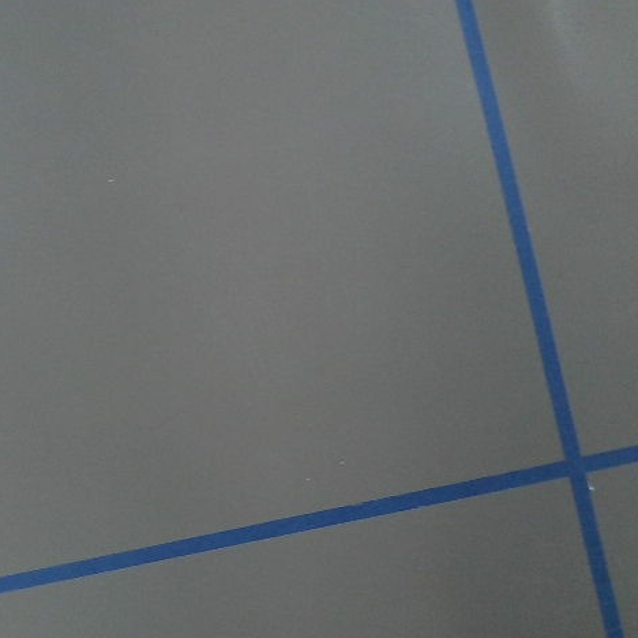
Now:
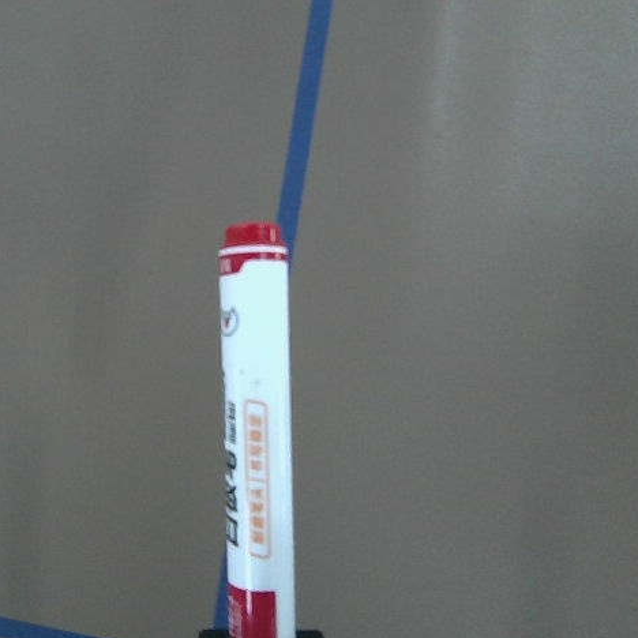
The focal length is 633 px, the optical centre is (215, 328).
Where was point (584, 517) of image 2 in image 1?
out of view
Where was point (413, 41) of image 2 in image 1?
out of view
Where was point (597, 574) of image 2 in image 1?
out of view
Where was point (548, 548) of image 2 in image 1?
out of view
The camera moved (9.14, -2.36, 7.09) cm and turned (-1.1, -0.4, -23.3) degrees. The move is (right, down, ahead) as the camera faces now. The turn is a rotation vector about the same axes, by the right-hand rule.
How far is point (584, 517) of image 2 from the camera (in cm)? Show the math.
Same point in image 1: out of view, so can't triangulate
Depth by eye ≈ 29.9 cm
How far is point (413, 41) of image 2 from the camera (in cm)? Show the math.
Same point in image 1: out of view, so can't triangulate
Depth by eye ≈ 30.9 cm
